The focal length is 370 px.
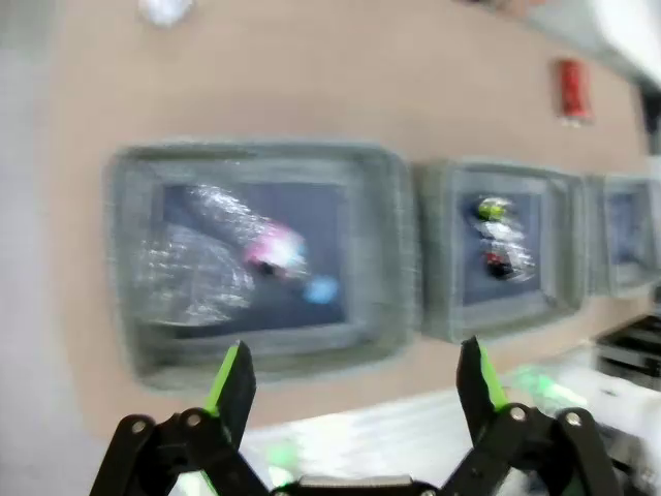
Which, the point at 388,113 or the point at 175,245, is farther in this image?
the point at 388,113

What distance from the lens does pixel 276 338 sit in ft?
1.34

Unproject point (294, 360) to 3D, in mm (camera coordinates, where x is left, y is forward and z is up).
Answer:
(42, 386, -112)

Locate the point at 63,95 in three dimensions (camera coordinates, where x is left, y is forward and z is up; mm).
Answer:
(302, 311, 177)

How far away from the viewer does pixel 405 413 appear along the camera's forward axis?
643mm

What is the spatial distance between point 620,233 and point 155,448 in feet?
2.82

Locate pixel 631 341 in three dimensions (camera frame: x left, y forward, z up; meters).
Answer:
(-1.734, 1.658, -0.508)

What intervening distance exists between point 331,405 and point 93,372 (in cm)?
29.0

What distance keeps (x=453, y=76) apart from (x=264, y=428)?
1.754 feet

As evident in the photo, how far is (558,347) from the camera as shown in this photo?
0.58 metres

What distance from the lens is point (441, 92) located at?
0.47m

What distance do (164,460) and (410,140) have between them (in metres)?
0.45

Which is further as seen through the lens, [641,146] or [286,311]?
[641,146]

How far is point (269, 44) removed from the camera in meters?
0.39

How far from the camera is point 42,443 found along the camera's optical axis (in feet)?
3.02

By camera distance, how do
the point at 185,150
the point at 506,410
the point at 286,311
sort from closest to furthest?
the point at 506,410
the point at 185,150
the point at 286,311

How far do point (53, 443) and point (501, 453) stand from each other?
1.49m

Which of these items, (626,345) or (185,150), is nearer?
(185,150)

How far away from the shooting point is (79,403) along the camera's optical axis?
1.124 feet

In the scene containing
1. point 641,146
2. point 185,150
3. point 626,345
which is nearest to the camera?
point 185,150

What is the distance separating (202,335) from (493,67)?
562mm

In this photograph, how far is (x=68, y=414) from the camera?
0.97 m

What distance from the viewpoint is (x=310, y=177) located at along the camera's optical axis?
0.41 m
